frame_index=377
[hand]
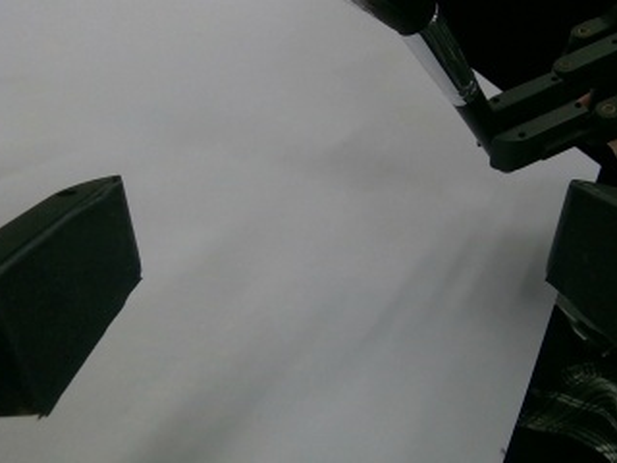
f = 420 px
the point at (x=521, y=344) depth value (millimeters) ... 264
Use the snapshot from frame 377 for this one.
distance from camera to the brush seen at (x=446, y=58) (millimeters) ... 142
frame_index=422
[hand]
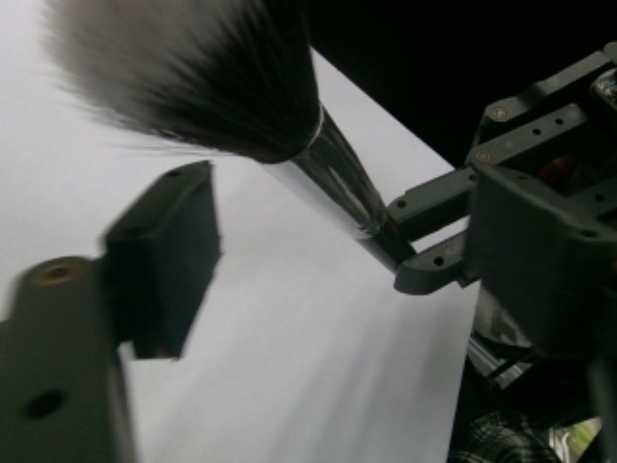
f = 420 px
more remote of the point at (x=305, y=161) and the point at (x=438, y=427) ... point at (x=438, y=427)
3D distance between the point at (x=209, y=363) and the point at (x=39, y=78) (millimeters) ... 198
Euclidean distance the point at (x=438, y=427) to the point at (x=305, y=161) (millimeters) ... 226
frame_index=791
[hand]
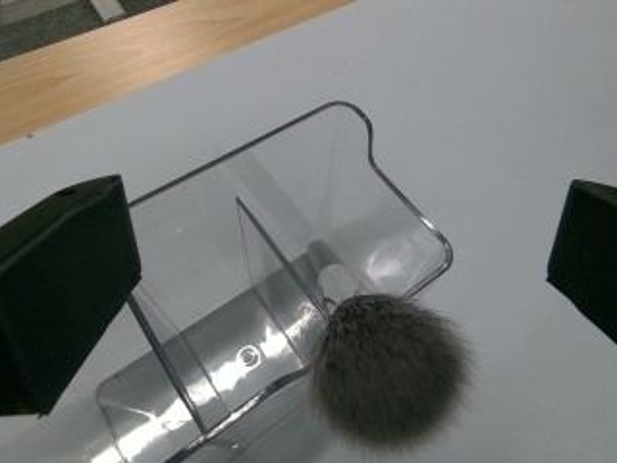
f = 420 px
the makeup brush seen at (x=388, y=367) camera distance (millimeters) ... 67
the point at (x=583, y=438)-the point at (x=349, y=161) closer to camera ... point at (x=349, y=161)
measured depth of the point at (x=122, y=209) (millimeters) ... 83
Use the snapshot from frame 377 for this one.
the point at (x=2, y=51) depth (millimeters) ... 247
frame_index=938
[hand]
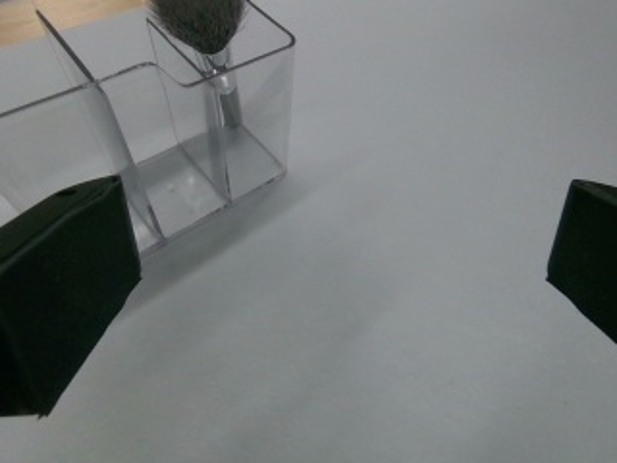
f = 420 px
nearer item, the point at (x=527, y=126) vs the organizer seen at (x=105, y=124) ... organizer seen at (x=105, y=124)
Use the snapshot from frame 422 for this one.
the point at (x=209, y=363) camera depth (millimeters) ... 196
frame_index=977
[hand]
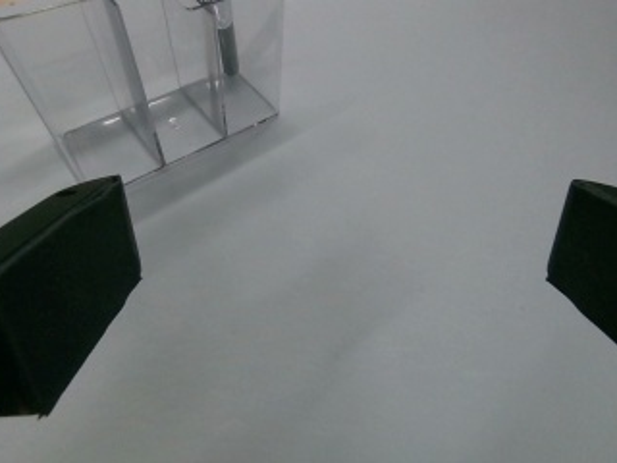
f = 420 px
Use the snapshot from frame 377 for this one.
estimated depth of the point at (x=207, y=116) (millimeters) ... 280
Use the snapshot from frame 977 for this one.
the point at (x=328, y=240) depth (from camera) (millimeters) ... 227
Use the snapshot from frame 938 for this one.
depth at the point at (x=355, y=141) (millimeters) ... 272
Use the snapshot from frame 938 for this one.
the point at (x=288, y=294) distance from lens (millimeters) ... 210
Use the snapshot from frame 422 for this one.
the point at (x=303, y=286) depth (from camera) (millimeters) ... 256
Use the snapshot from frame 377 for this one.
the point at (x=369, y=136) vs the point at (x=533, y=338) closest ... point at (x=533, y=338)
